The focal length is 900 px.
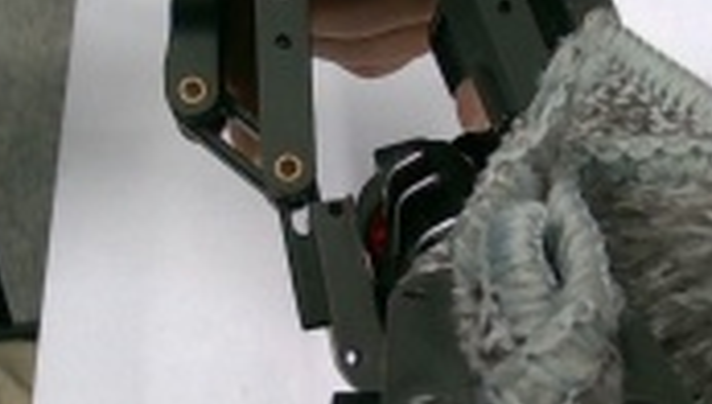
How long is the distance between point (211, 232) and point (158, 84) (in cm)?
8.3

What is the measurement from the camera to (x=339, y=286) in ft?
0.531

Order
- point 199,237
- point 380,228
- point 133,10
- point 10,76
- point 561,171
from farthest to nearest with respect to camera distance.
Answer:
point 10,76 → point 133,10 → point 199,237 → point 380,228 → point 561,171

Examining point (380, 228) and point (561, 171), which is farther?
point (380, 228)

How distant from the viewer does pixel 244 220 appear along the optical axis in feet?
1.059

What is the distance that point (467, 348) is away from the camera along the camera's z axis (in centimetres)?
8.5

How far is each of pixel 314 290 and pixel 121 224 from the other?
0.580 ft

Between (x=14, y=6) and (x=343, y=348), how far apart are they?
154.9 cm

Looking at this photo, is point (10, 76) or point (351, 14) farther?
point (10, 76)

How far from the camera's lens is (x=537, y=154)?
100 mm

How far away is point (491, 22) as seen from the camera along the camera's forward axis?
0.177 meters

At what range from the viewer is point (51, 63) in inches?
57.29

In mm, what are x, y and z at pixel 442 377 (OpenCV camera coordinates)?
(8, 16, 81)

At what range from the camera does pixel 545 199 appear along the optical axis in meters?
0.096

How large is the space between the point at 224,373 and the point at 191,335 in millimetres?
19

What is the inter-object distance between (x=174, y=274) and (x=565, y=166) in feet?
0.746

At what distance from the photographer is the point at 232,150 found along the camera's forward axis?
0.576 feet

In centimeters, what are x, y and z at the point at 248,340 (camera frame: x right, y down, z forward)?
(-3.4, 4.5, 29.0)

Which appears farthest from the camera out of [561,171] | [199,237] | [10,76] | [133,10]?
[10,76]

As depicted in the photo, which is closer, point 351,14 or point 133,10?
point 351,14

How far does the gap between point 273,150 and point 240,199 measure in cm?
16.5

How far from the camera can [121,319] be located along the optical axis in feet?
0.984

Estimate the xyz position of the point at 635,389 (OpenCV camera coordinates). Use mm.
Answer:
(25, 17, 78)
